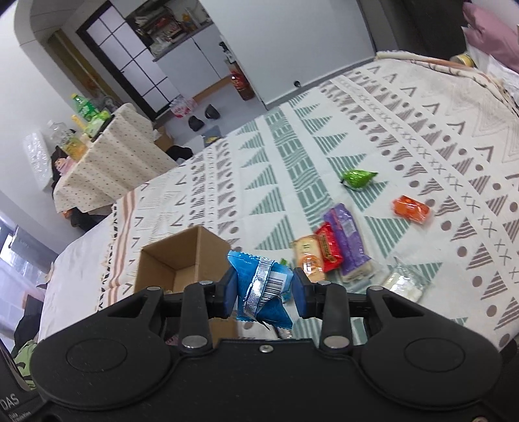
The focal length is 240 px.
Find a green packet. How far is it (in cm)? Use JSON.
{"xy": [358, 178], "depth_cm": 36.7}
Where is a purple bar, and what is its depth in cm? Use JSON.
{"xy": [349, 242], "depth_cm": 31.3}
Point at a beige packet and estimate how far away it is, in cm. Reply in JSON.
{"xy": [308, 260], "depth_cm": 33.2}
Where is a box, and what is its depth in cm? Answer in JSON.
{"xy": [182, 256], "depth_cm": 42.7}
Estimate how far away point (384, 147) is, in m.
0.41
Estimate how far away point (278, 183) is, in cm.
49.2
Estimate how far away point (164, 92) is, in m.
2.87
